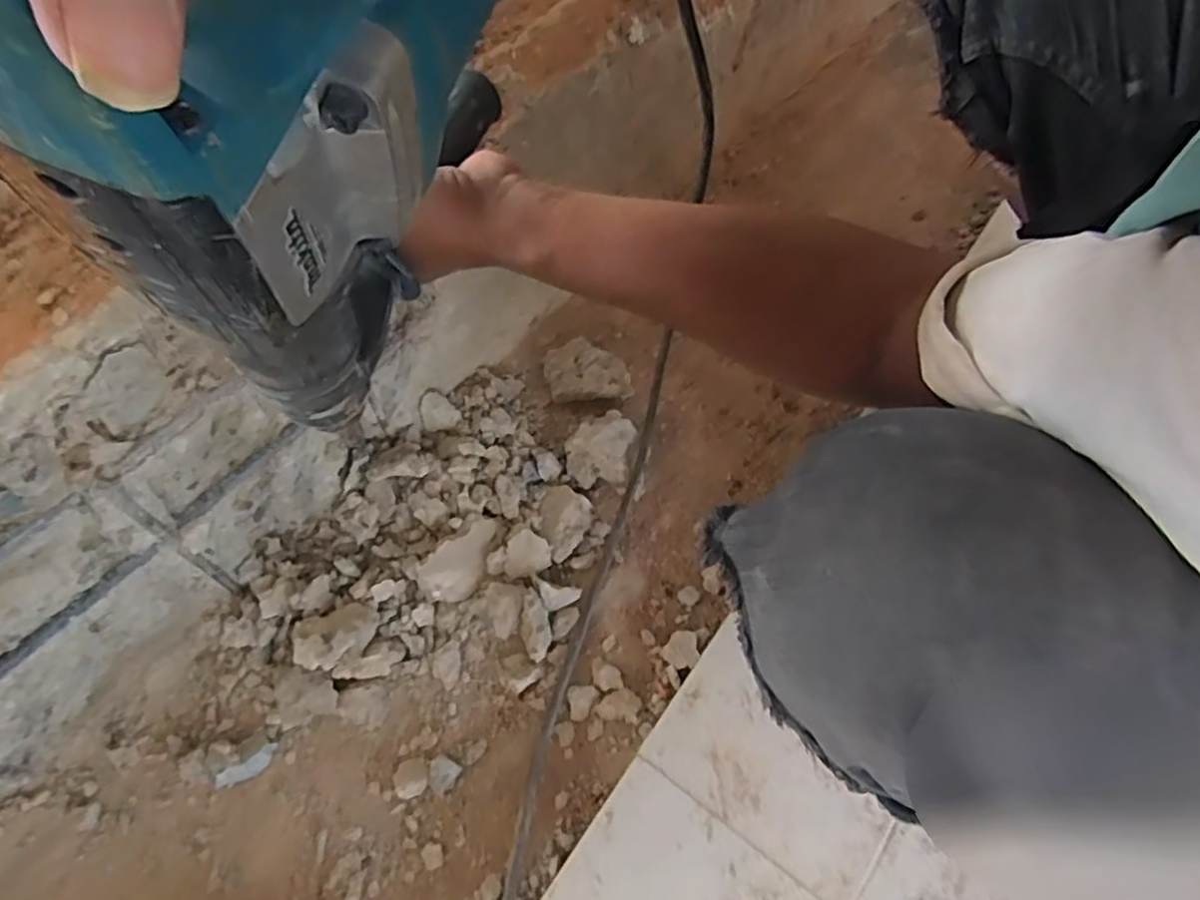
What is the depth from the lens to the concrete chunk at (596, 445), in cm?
61.6
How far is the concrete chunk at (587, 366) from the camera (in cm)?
66.1
